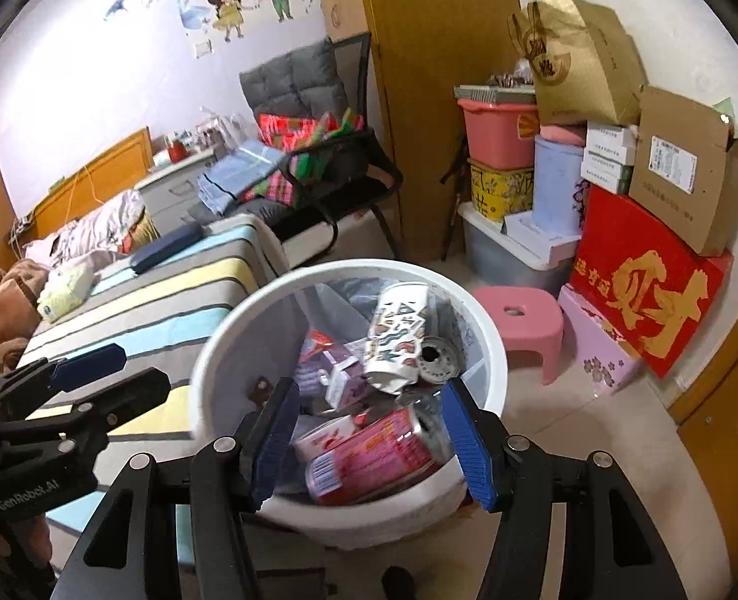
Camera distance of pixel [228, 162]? roughly 82.2 cm
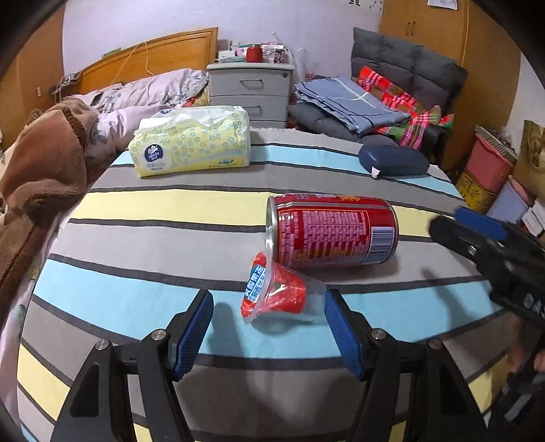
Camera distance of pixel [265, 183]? roughly 20.2 cm
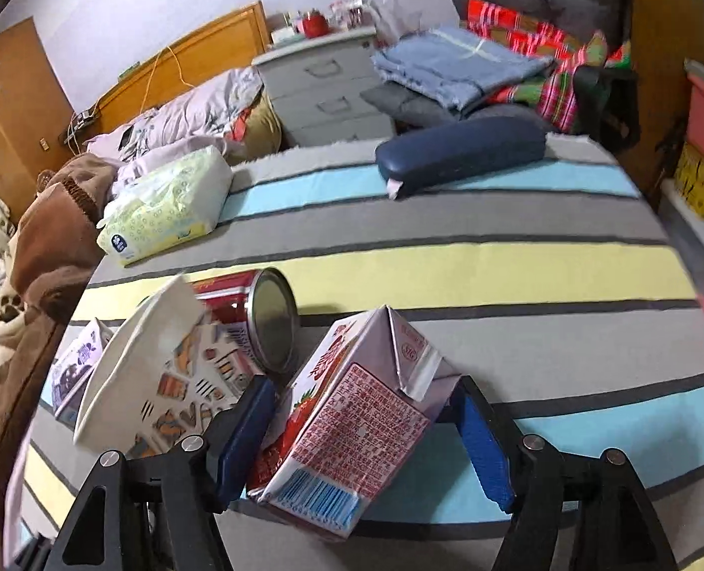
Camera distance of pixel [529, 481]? roughly 5.6 cm
